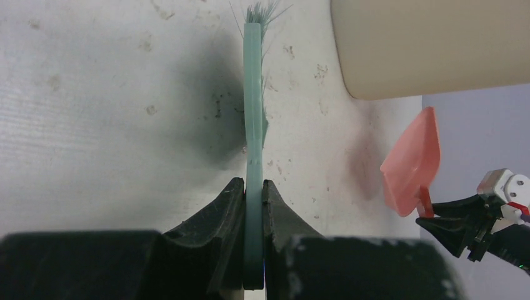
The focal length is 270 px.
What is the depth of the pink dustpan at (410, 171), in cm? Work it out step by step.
Physical size ≈ 14.0 cm
Endpoints: (410, 124), (410, 213)
Size in the image = 213 - 124 = 89 px
Depth = focal length * physical size / size in the image = 270 * 14.0 / 89 = 42.5 cm
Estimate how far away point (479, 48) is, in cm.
28.3
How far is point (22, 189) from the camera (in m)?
0.144
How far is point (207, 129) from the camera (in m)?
0.232
